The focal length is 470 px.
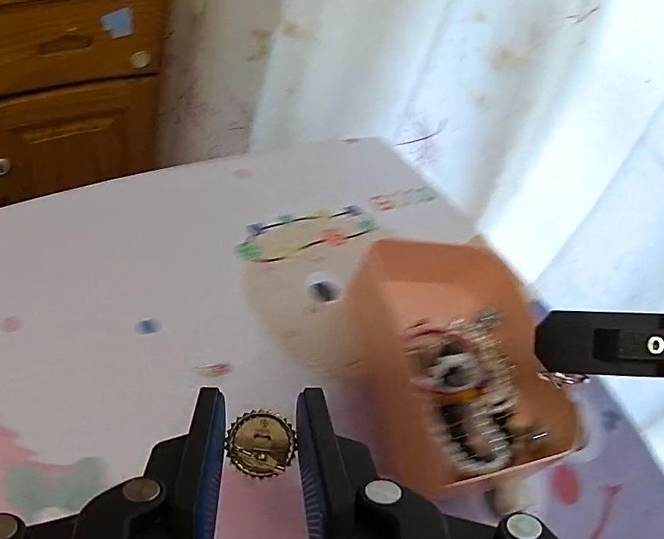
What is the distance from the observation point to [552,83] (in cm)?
37.6

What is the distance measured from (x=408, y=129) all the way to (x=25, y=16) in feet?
1.835

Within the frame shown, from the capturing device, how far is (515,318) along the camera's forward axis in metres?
0.344

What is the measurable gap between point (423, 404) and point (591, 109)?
33.1 centimetres

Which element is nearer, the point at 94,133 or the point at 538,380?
the point at 538,380

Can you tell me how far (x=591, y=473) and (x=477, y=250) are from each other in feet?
0.679

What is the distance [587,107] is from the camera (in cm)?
38.1

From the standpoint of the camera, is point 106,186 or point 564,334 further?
point 106,186

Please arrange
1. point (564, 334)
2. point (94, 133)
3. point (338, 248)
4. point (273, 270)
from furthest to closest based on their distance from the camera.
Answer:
point (94, 133) → point (338, 248) → point (273, 270) → point (564, 334)

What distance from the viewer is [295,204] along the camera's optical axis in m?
0.400

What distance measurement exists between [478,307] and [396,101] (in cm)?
25.8

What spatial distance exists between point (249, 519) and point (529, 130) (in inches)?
15.67

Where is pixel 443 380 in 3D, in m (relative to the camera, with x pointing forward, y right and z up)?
(0.271, 0.068, -0.066)

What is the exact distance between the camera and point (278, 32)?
18.09 inches

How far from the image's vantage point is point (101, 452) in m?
0.212

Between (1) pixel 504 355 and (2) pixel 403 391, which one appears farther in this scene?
(1) pixel 504 355

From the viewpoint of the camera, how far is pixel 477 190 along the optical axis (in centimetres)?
45.4

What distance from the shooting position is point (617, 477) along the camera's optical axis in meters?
0.313

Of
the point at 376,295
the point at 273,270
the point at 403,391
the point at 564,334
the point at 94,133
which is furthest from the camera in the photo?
the point at 94,133

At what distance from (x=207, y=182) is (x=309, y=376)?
194 mm

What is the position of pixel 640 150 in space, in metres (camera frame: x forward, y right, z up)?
(0.299, 0.247, 0.093)

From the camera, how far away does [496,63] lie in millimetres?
370

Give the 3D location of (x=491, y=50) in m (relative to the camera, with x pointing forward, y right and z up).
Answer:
(0.370, 0.150, 0.194)
